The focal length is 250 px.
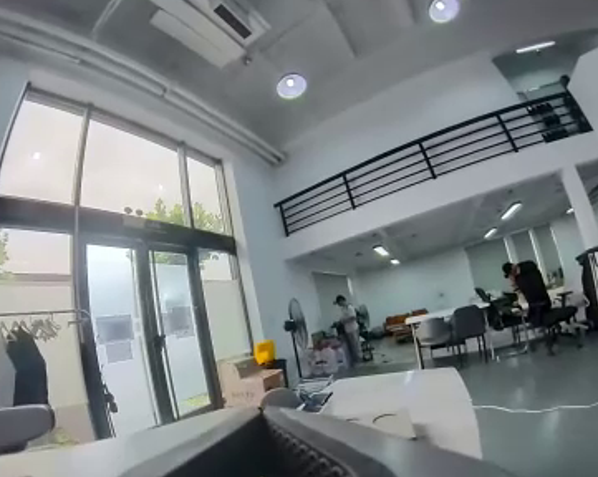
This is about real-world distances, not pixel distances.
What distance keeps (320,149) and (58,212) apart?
183.67 inches

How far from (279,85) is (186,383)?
4.831 metres

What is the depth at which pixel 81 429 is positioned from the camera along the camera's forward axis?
4.546ft

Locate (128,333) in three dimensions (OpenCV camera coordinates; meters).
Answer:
(-1.882, 0.995, 2.237)

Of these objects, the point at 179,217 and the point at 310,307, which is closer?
the point at 179,217

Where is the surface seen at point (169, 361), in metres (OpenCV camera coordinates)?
(-1.554, 1.451, 2.512)

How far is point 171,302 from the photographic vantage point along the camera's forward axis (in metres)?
2.882

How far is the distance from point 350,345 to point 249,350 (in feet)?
8.311

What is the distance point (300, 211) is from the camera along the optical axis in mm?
5300

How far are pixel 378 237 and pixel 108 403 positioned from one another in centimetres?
537.1

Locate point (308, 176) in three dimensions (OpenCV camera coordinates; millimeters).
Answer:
(216, -1307, 5331)

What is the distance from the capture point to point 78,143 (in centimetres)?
249.2

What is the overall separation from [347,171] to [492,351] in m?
3.771

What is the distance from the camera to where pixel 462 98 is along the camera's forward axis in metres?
3.939

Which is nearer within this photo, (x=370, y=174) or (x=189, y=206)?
(x=189, y=206)

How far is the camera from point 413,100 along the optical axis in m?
4.400

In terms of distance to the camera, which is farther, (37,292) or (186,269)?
(186,269)

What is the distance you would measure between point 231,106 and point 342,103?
2.300m

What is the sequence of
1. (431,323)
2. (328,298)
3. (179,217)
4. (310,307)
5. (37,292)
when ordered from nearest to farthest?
(37,292), (431,323), (179,217), (310,307), (328,298)

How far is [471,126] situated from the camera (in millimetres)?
3851

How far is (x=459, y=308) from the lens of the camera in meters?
2.743

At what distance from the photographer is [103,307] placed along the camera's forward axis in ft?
6.936

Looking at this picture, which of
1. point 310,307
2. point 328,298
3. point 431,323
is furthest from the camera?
point 328,298
